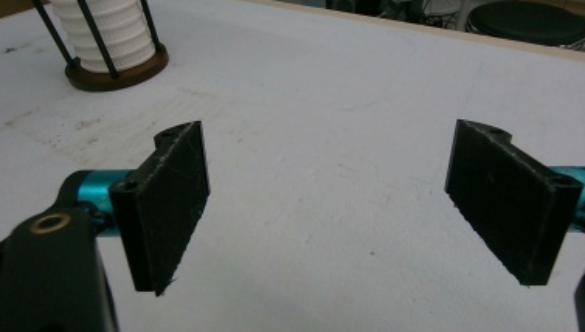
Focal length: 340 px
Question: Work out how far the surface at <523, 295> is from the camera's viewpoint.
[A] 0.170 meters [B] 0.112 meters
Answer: A

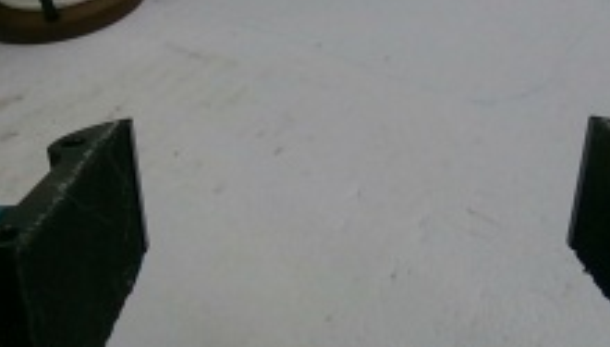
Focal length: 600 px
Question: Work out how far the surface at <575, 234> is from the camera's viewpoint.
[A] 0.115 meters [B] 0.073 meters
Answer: A

